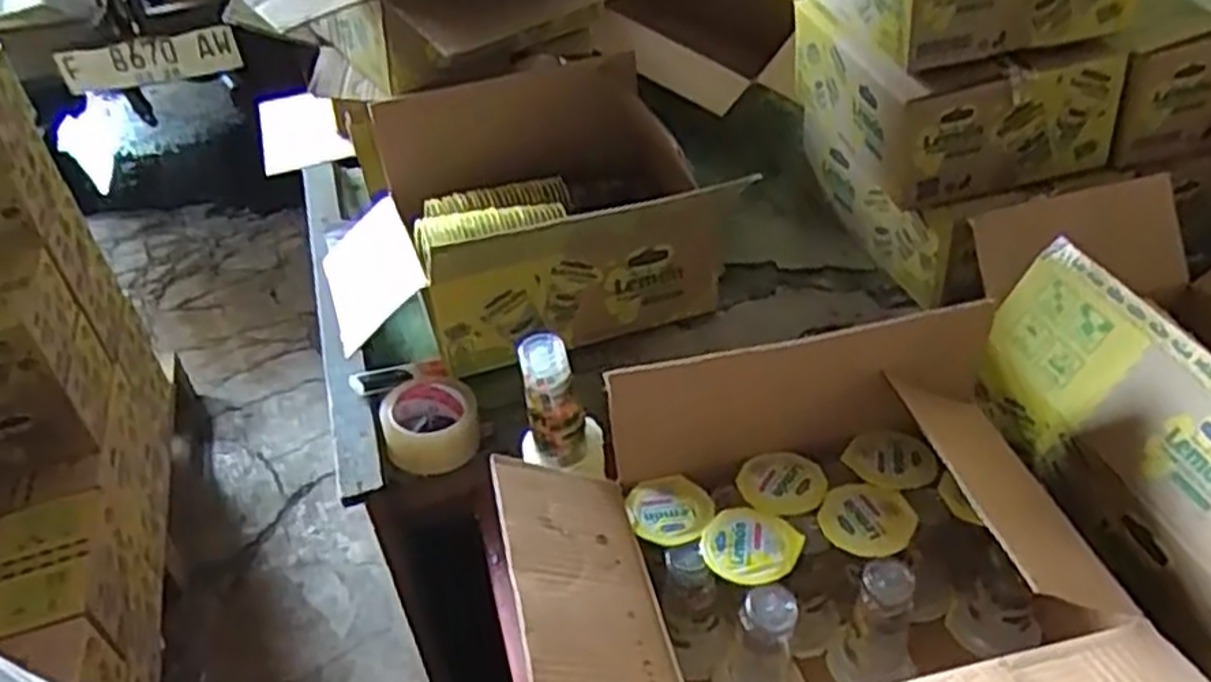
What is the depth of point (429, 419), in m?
0.926
